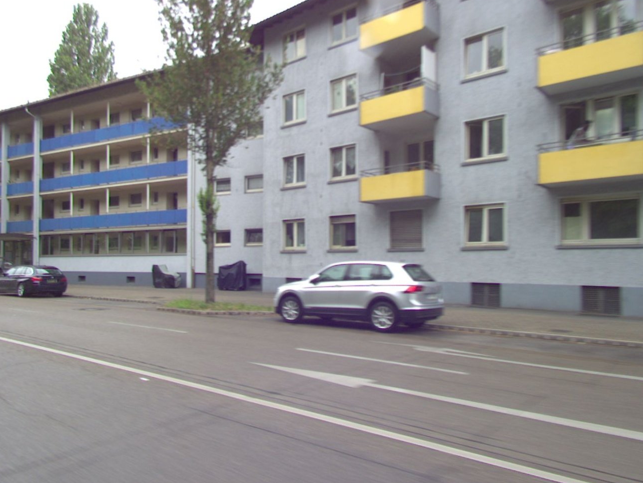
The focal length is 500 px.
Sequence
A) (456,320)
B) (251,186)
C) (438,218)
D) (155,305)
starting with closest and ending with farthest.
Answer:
1. (456,320)
2. (438,218)
3. (155,305)
4. (251,186)

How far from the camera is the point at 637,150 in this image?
512 inches

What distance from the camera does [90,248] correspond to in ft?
106

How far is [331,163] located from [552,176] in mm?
8798

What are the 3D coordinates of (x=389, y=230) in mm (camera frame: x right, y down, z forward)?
(2457, -390, 18552)

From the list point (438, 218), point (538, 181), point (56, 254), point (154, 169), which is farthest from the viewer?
point (56, 254)

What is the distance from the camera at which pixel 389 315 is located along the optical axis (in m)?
11.2

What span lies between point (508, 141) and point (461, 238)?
3258 millimetres

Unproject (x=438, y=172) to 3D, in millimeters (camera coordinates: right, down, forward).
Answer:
(3951, -2297, 17394)

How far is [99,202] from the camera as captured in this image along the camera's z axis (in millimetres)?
31987

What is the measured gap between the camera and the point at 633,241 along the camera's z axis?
1397cm

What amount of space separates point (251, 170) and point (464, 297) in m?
12.8

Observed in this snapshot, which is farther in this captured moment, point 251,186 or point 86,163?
point 86,163

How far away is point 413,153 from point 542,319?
27.1 ft

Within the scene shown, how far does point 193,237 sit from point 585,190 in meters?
18.6

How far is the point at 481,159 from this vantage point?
16.6 meters

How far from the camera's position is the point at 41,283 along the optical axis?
71.0 feet

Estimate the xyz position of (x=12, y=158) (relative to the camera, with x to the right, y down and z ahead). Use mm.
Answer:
(-22100, -5812, 34383)

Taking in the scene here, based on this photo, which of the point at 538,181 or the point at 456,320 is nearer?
the point at 456,320

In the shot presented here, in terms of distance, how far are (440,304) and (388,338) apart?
1770 mm

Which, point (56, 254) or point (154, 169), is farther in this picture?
point (56, 254)

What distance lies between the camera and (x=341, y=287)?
39.4 ft

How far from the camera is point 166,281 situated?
2623 cm
